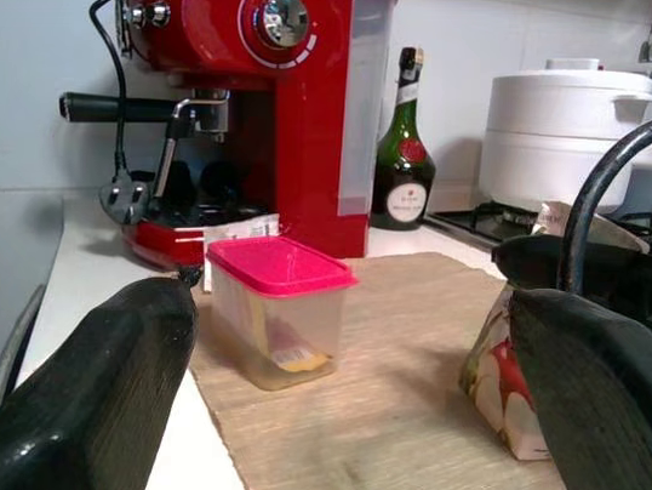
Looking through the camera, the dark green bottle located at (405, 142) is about 0.663m away.
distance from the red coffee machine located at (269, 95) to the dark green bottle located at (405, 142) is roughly 0.248m
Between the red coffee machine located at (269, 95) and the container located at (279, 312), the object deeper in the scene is the red coffee machine.
